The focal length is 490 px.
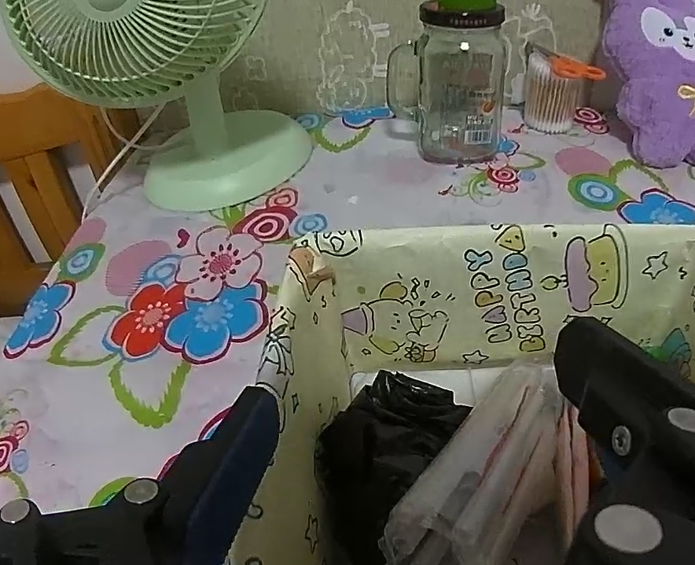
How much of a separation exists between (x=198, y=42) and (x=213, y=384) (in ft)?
0.728

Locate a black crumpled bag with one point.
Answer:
(390, 423)

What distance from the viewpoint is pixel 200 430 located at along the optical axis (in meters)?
0.250

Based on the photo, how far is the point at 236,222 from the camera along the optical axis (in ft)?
1.274

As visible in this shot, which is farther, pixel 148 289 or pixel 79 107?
pixel 79 107

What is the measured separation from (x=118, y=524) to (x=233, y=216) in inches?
13.53

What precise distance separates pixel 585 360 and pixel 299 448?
101 millimetres

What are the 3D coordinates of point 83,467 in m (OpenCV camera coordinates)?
(-0.157, 0.105, 0.237)

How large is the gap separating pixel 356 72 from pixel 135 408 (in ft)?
1.353

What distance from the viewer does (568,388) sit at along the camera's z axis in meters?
0.096

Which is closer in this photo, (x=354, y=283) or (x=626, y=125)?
(x=354, y=283)

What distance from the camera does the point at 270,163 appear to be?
425 millimetres

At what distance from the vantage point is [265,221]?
1.263 ft

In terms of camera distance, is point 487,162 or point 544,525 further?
point 487,162

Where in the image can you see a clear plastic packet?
(484,486)

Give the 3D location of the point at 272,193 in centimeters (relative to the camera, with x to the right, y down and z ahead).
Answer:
(-6.6, -7.6, 41.4)

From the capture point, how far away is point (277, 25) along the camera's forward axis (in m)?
0.470

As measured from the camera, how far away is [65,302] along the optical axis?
0.342 metres

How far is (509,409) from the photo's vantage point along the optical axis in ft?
0.517

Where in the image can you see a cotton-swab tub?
[551,93]

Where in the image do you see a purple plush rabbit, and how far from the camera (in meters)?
(669, 69), 0.352 meters
